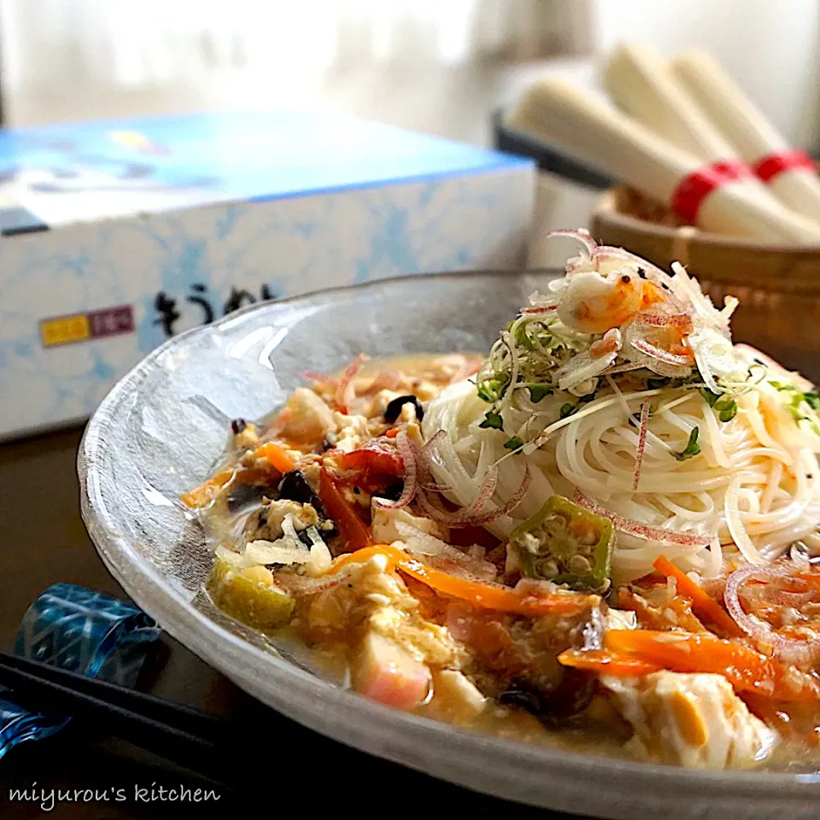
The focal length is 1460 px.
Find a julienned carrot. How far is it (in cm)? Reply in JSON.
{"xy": [477, 588], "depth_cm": 28.8}
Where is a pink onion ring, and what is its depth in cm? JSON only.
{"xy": [642, 527], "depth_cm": 30.7}
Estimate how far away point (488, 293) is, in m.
0.430
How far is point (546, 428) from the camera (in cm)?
31.8
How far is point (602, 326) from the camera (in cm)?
31.2
